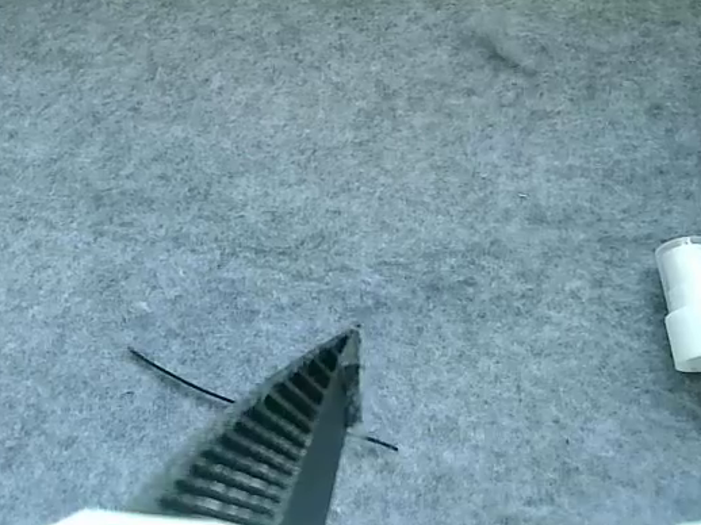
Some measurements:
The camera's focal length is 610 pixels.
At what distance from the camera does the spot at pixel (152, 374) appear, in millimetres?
234
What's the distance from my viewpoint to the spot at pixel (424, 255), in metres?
0.230
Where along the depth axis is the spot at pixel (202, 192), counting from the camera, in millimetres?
262
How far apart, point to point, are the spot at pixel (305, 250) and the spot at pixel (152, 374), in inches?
2.9
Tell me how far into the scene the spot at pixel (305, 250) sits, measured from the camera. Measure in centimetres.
24.1
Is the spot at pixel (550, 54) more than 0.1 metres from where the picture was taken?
yes
